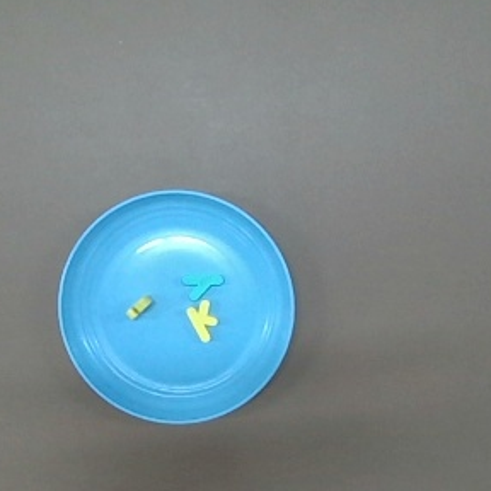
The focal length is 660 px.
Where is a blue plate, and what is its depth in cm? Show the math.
Pixel: (162, 248)
Endpoints: (58, 306), (294, 306)
Apparent size = 294 - 58 = 236 px
Real size ≈ 19.7 cm
Distance from the camera = focal length · real size / apparent size = 660 · 19.7 / 236 = 55.1 cm
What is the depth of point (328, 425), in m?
0.586
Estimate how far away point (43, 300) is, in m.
0.577
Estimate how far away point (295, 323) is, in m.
0.575
